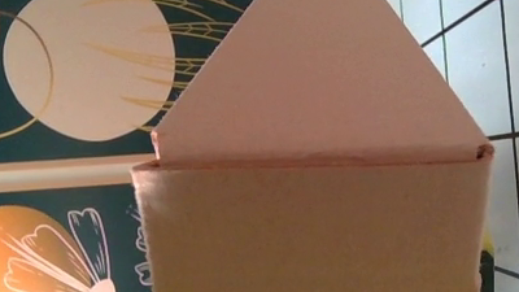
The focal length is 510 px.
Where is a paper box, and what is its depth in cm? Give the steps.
Location: (312, 197)
Opposite edges: (144, 223), (480, 223)
Apparent size = 480 − 144 = 336 px
True size ≈ 4.0 cm
Distance from the camera = focal length × true size ÷ apparent size = 510 × 4.0 ÷ 336 = 6.1 cm
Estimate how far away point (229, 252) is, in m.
0.06
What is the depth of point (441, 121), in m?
0.06
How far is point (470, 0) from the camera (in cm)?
40.4
